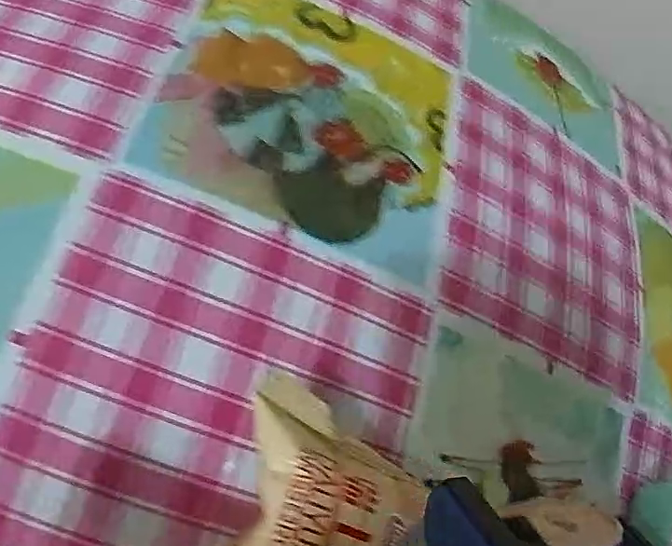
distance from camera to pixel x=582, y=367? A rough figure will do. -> 9 inches
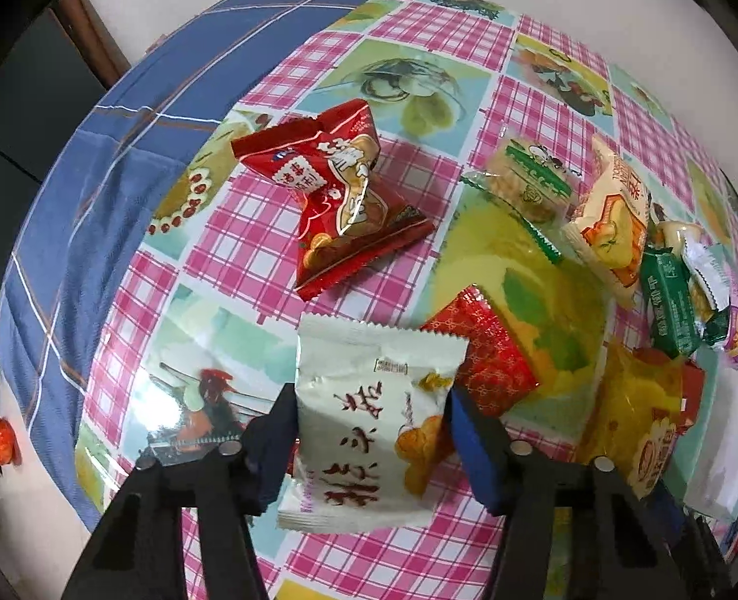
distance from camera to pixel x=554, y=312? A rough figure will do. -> 5 inches
